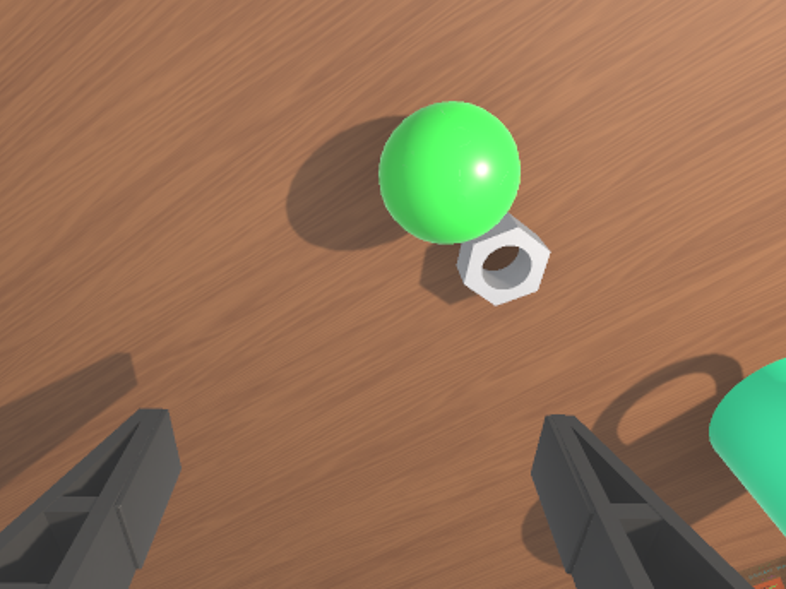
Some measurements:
Q1. side-to-side offset of the nut at (514,273) from fingertips
A1. 6.7 cm to the right

Q2. gripper to the ball at (449,172): go left or go right?
A2. right

Q3. Before grasping the spot at pixel (411,269), should you move the gripper right?
A3. yes

Q4. Does the extended centerline of the gripper come within 5 cm of the spot at pixel (346,355)?
A4. no

